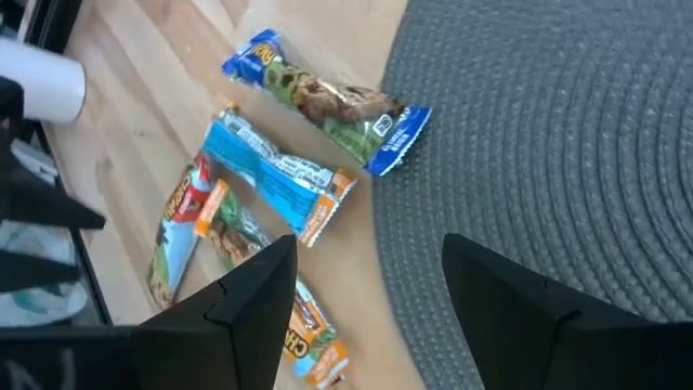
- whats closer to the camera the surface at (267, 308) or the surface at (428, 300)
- The surface at (267, 308) is closer.
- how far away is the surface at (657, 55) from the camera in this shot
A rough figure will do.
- Close to 5in.
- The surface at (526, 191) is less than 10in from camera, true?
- Yes
